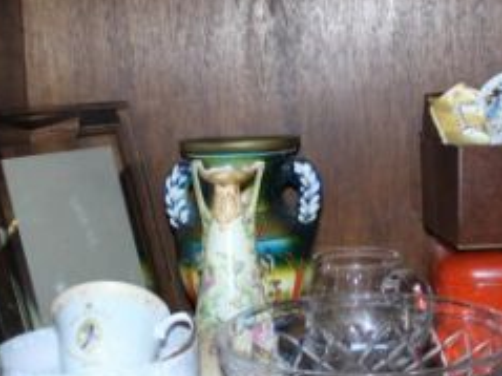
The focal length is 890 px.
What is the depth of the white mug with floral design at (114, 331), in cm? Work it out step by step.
Opposite edges: (53, 328), (191, 317)
Real size ~ 10.9 cm
Size in the image = sqrt((191 - 53)**2 + (328 - 317)**2) = 138 px
Depth = focal length * real size / size in the image = 890 * 10.9 / 138 = 70.3 cm
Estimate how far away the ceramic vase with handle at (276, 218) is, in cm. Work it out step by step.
Opposite edges: (275, 135), (275, 300)
Real size ~ 17.2 cm
Size in the image = 300 - 135 = 165 px
Depth = focal length * real size / size in the image = 890 * 17.2 / 165 = 92.8 cm
